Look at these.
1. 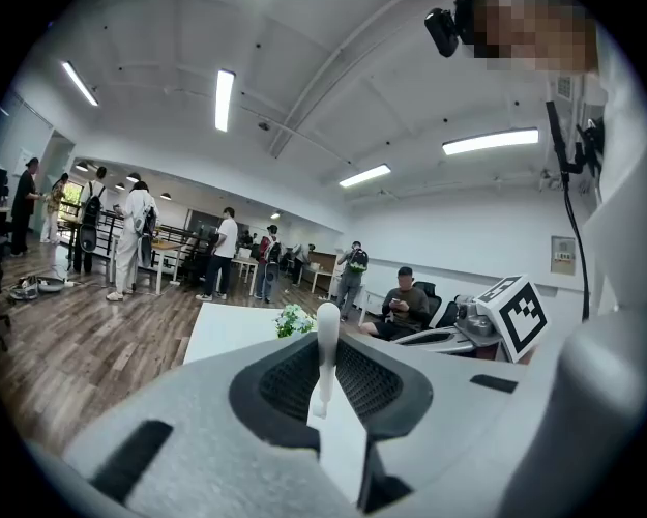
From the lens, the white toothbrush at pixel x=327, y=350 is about 9 cm away.
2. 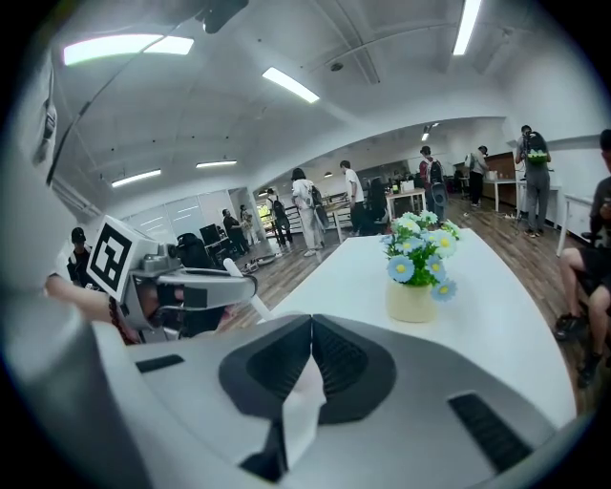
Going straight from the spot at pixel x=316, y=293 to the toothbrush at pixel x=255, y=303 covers 28 cm.
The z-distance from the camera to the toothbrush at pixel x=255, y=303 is 15 cm.
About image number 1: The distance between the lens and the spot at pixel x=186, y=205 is 392 cm.
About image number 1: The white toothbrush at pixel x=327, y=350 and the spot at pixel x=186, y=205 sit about 607 cm from each other.
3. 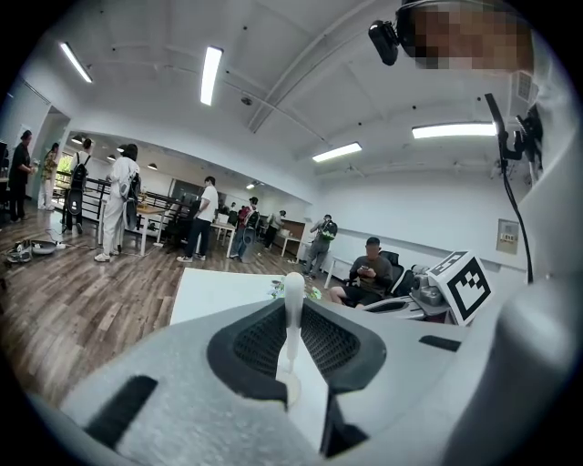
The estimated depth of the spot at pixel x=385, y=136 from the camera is 214 cm.
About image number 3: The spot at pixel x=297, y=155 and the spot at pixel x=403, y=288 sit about 447 cm from each other.
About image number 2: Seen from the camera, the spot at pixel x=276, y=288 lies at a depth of 201 cm.
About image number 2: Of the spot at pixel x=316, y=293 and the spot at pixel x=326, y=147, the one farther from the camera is the spot at pixel x=326, y=147.
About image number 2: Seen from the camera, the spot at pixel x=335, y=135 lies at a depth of 315 cm.
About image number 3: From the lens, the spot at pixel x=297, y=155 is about 406 cm away.
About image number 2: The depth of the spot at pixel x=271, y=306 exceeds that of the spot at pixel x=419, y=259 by 146 cm.
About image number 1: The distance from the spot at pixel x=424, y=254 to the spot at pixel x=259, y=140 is 460 cm.
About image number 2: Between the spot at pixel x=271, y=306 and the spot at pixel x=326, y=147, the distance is 386 cm.
